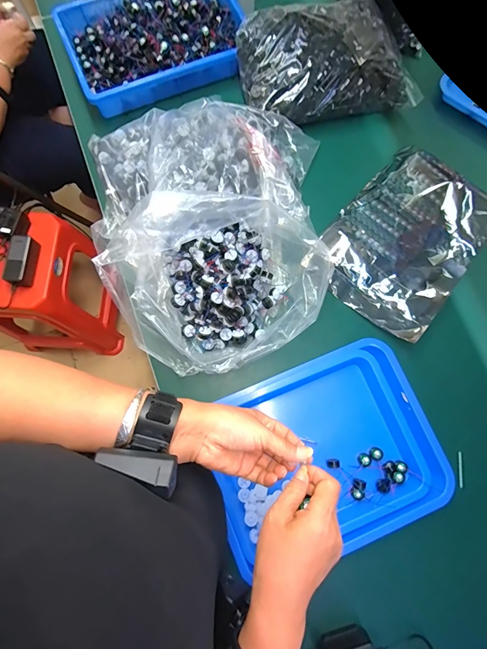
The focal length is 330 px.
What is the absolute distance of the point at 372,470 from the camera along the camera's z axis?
21.30 inches

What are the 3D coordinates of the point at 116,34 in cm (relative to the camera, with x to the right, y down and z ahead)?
(-27.5, -62.5, 73.5)

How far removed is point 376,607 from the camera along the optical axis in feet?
2.171

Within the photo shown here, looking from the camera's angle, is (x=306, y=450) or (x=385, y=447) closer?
(x=306, y=450)

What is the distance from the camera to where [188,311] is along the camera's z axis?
1.926 ft

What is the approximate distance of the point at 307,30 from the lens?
2.120 feet

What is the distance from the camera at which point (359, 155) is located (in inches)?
31.93

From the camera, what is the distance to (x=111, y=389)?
0.982ft

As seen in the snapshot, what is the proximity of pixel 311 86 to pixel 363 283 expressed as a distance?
39.3cm

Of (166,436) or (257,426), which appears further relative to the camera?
(257,426)

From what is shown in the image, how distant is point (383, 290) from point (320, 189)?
38.8 cm

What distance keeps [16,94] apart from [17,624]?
1.173 m

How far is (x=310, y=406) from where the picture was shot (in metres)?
0.590

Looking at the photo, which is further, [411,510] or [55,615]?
[411,510]

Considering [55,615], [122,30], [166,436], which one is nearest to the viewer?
[55,615]

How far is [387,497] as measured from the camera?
1.715 ft

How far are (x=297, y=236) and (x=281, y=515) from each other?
43.8cm

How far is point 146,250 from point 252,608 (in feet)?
1.480

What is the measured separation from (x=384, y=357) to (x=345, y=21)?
0.645 metres

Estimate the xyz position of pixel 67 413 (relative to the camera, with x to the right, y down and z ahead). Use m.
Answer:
(-0.148, 0.076, 0.272)

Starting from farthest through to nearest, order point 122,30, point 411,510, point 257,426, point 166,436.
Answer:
1. point 122,30
2. point 411,510
3. point 257,426
4. point 166,436

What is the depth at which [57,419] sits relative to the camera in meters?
0.269

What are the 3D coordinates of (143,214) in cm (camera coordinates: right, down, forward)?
(-14.5, -15.8, 48.1)
